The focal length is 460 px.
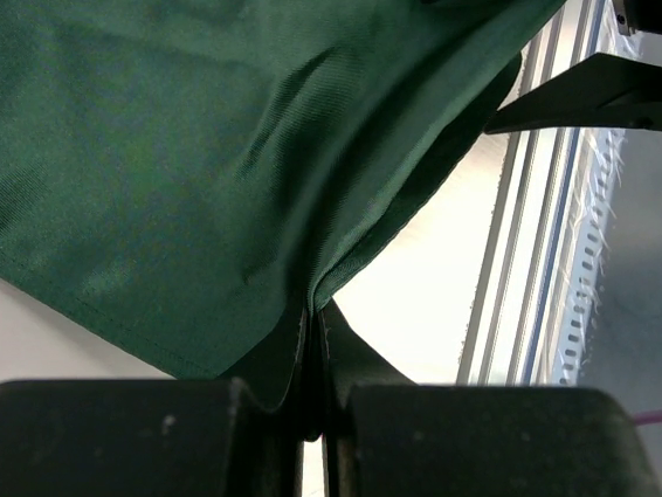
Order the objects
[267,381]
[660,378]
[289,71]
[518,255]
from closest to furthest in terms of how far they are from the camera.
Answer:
[267,381] → [289,71] → [518,255] → [660,378]

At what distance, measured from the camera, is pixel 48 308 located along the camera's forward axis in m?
0.150

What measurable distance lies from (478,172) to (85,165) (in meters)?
0.213

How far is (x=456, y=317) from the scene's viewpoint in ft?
0.892

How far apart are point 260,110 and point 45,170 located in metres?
0.082

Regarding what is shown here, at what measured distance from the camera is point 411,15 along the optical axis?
0.732 feet

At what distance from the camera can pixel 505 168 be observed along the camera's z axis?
29.2cm

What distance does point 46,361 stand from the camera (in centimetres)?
15.1

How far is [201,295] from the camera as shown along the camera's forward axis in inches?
6.90

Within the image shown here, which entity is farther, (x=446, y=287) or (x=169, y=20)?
(x=446, y=287)

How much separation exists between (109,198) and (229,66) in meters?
0.069

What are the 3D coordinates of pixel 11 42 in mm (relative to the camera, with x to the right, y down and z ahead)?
(-101, -65, 141)

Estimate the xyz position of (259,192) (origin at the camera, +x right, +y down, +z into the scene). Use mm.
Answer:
(-29, -23, 186)

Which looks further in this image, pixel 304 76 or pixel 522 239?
pixel 522 239

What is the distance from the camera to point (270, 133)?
18.9cm

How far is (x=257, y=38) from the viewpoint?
186 mm

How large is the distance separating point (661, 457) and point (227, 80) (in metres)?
0.532

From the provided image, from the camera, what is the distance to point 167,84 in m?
0.167

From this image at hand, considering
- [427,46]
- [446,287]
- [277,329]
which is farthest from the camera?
[446,287]

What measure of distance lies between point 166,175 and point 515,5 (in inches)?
6.69

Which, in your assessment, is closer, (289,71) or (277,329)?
(277,329)

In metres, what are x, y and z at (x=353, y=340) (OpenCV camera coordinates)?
(0.005, 0.021, 0.105)

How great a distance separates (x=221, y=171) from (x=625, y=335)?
380 millimetres
